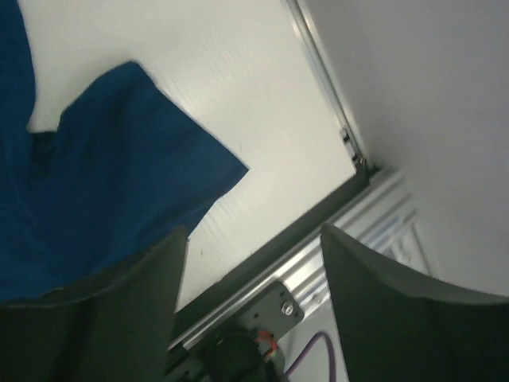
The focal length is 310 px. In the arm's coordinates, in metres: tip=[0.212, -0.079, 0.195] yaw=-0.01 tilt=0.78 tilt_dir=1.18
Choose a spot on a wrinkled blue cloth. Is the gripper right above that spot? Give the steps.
Wrinkled blue cloth: pixel (94, 190)
Going straight down, the gripper lands at: (191, 179)
Gap right in the picture ≈ -0.094 m
Gap up in the picture ≈ -0.007 m
Picture right, in the arm's axes = (cos(yaw), sin(yaw)) = (cos(-0.01), sin(-0.01)) = (1.000, -0.010)
Picture up, in the arm's axes = (-sin(yaw), cos(yaw)) = (0.010, 1.000)
Move = gap right * picture right + gap up * picture up = -0.094 * (1.000, -0.010) + (-0.007) * (0.010, 1.000) = (-0.094, -0.006) m
New position = tip + move = (0.212, -0.079) + (-0.094, -0.006) = (0.118, -0.085) m
Distance to move = sqrt((-0.094)^2 + (-0.006)^2) = 0.094 m
Lined up (within 0.02 m)? 0.094 >= 0.02, so no
